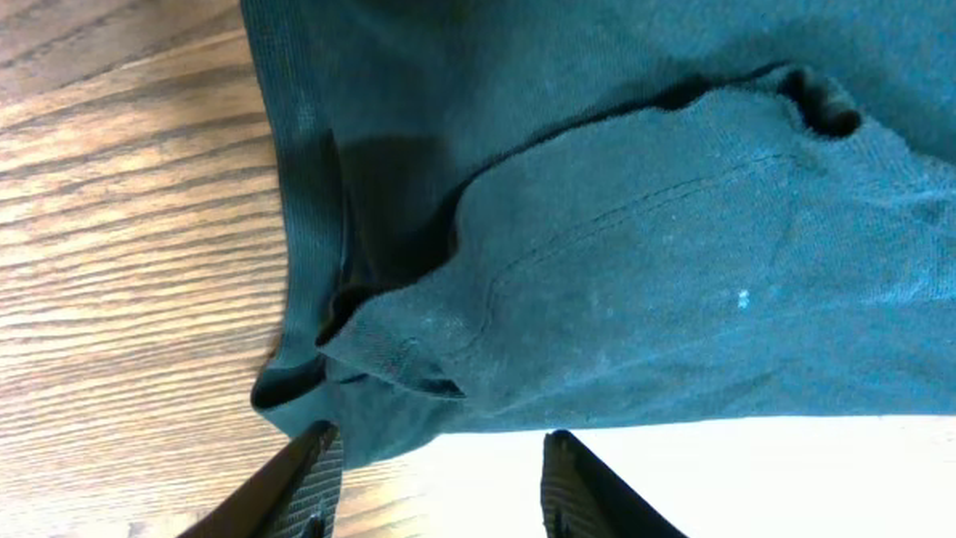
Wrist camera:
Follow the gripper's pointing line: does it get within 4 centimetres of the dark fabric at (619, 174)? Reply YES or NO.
NO.

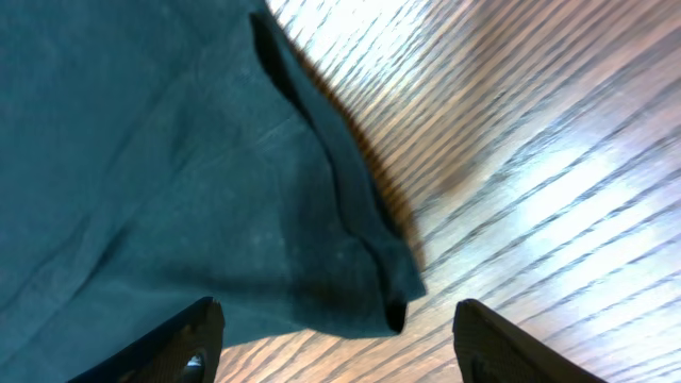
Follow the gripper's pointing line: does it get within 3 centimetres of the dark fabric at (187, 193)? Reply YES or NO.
NO.

